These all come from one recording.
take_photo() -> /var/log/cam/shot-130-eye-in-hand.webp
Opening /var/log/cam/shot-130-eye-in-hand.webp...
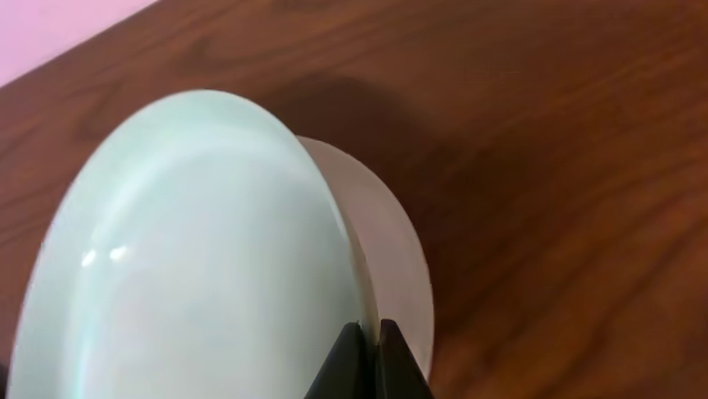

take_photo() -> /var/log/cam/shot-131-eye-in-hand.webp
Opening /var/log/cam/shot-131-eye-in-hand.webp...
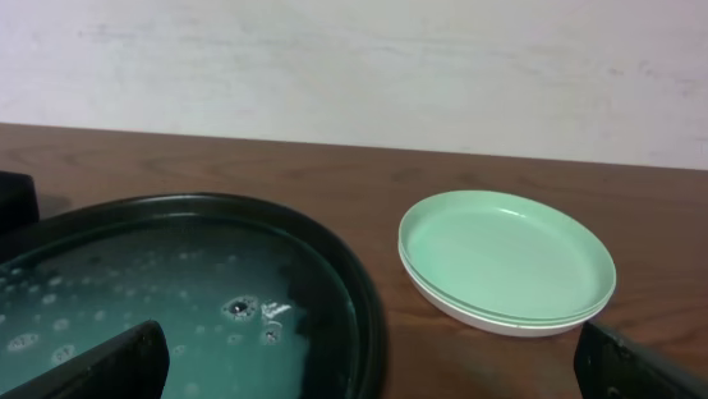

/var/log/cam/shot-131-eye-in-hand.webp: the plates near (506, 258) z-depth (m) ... 0.379
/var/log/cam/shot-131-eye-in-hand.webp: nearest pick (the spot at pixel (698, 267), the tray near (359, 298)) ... tray near (359, 298)
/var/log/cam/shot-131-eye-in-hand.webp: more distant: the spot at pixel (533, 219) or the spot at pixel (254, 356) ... spot at pixel (533, 219)
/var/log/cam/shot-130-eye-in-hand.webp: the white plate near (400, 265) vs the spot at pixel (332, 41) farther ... spot at pixel (332, 41)
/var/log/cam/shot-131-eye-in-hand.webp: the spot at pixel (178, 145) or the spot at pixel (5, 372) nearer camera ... spot at pixel (5, 372)
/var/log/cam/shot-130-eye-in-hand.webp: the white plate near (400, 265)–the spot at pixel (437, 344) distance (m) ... 0.044
